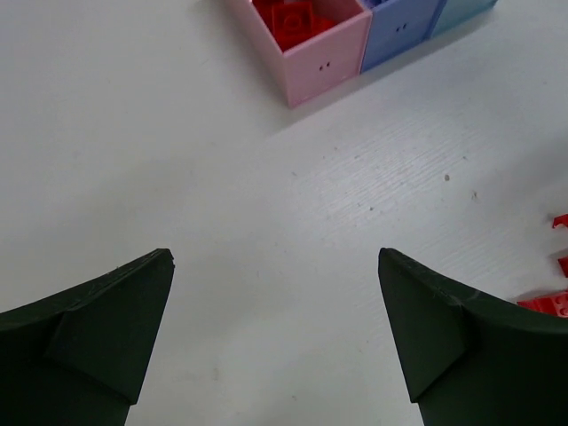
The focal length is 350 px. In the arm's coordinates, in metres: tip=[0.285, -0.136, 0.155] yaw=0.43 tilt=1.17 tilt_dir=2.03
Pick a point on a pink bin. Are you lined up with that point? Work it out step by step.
Pink bin: pixel (312, 67)
Going straight down, the gripper lands at: (294, 285)
Offset right in the picture ~ 0.022 m
Offset up in the picture ~ 0.169 m
Picture right, in the arm's axes = (cos(yaw), sin(yaw)) = (cos(0.43), sin(0.43)) = (0.909, 0.417)
Picture up, in the arm's axes = (-sin(yaw), cos(yaw)) = (-0.417, 0.909)
Move = offset right * picture right + offset up * picture up = 0.022 * (0.909, 0.417) + 0.169 * (-0.417, 0.909) = (-0.050, 0.163) m
New position = tip + move = (0.285, -0.136) + (-0.050, 0.163) = (0.235, 0.027) m
Length of the move = sqrt((-0.050)**2 + 0.163**2) = 0.170 m
Lined up (within 0.02 m)? 0.170 >= 0.02, so no
